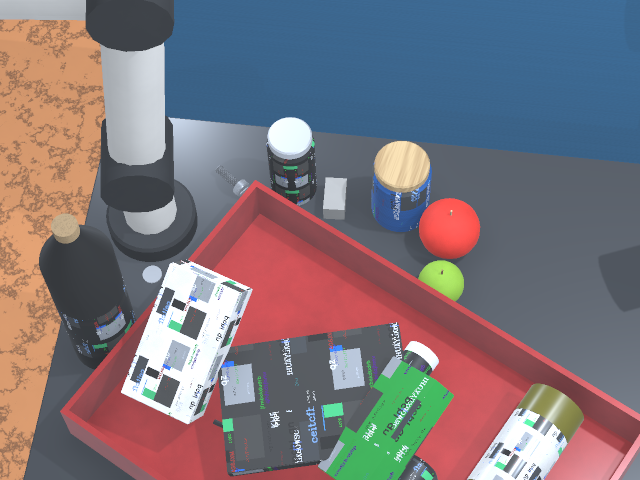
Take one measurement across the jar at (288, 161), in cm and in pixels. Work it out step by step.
Real size ~ 6.2 cm
Endpoints: (268, 162), (314, 160)
Apparent size = sqrt((314 - 268)**2 + (162 - 160)**2) = 46 px
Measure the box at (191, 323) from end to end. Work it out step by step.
Real size ~ 18.1 cm
Endpoints: (158, 410), (212, 272)
Apparent size = sqrt((212 - 158)**2 + (410 - 272)**2) = 148 px
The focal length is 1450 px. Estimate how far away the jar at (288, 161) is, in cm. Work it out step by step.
Depth = focal length * real size / apparent size = 1450 * 6.2 / 46 = 195.4 cm
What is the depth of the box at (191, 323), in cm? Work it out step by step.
Depth = focal length * real size / apparent size = 1450 * 18.1 / 148 = 177.3 cm
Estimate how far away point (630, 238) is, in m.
1.956
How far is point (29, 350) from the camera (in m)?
2.881
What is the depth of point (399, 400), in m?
1.731
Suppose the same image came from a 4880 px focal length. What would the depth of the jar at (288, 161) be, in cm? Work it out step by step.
Depth = focal length * real size / apparent size = 4880 * 6.2 / 46 = 657.7 cm
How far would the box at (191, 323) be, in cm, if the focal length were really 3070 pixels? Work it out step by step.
Depth = focal length * real size / apparent size = 3070 * 18.1 / 148 = 375.5 cm
